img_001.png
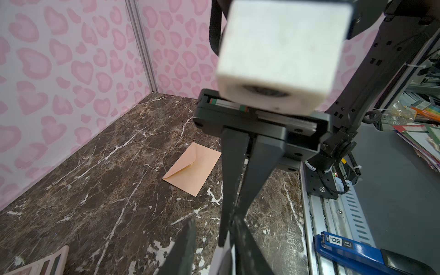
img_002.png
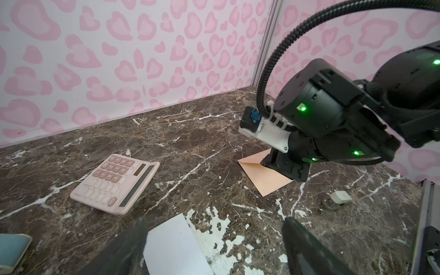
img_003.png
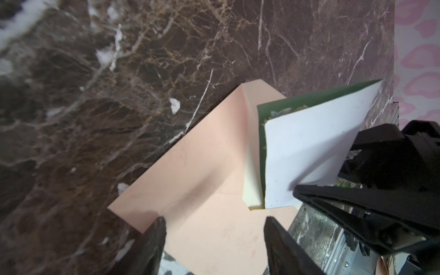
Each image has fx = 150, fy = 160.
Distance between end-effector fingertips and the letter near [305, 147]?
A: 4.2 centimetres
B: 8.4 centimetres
B
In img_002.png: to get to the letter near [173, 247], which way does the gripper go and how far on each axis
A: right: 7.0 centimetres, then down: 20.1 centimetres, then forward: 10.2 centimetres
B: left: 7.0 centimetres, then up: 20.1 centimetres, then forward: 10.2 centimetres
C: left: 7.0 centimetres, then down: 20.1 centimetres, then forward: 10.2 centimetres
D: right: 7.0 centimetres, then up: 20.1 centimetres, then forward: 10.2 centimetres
C
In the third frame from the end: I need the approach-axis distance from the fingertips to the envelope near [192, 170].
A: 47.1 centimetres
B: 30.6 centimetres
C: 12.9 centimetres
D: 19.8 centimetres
B
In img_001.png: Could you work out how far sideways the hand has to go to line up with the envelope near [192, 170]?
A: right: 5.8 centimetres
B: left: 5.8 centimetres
B
